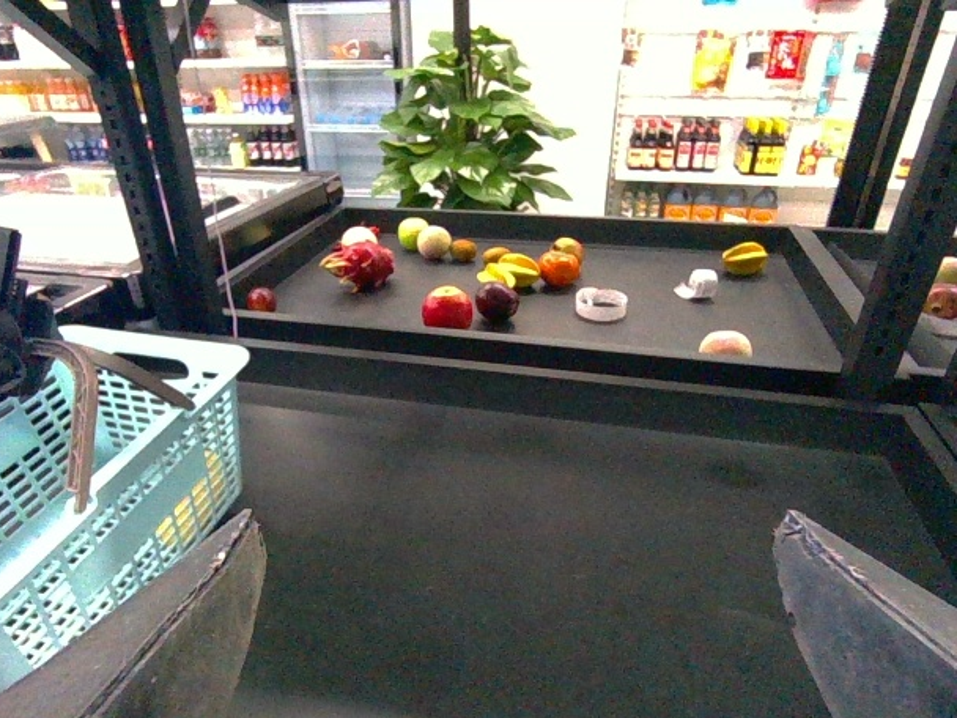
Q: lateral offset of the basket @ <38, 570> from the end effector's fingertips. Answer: 28.7 cm left
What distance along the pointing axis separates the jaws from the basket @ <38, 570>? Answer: Around 22.0 cm
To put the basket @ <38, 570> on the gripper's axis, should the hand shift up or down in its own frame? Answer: Down
